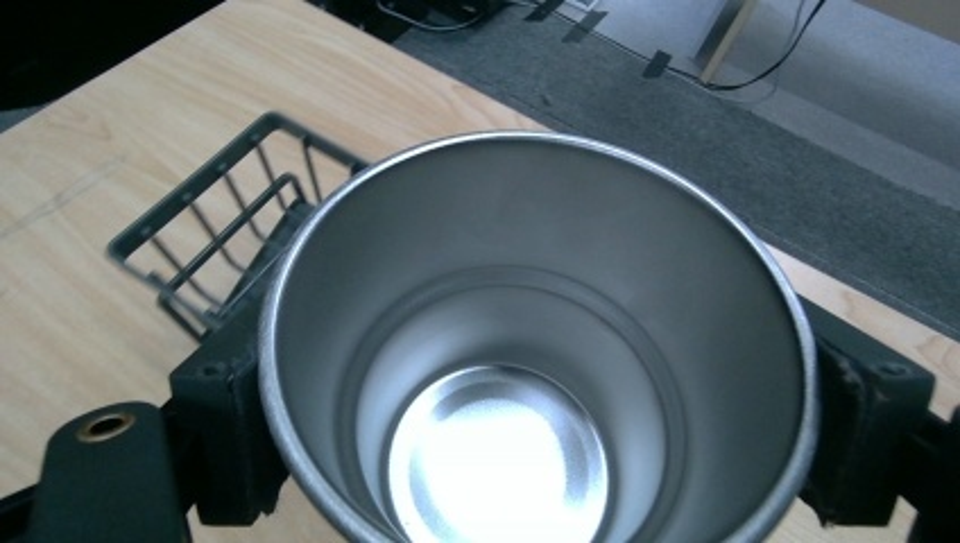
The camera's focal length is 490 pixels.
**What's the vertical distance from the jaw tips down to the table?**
0.168 m

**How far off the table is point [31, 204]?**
0.000 m

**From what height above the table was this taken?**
0.268 m

